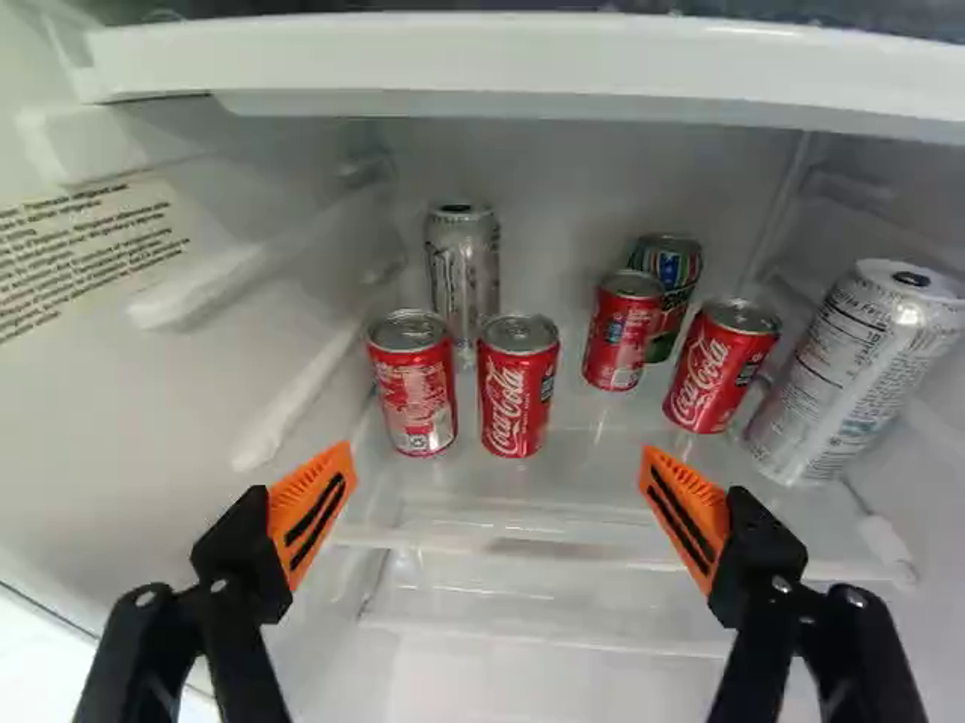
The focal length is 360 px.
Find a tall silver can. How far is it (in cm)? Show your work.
Location: (463, 268)
Edges: (430, 285), (498, 285)
Span in the image = 498 - 430 = 68 px
True span ≈ 5.8 cm
Depth = focal length × true span / span in the image = 360 × 5.8 / 68 = 30.7 cm
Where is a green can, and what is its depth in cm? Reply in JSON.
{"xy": [668, 286], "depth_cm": 32.4}
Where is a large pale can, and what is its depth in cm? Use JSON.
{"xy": [858, 374], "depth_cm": 20.2}
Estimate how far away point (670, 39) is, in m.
0.09
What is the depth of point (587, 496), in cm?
26.4
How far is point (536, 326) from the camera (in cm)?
25.0
